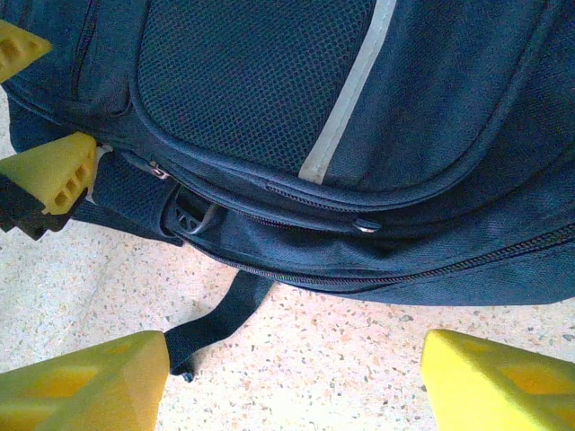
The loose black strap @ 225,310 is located 15 centimeters from the end effector's fingertips.
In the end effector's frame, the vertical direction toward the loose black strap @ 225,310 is down.
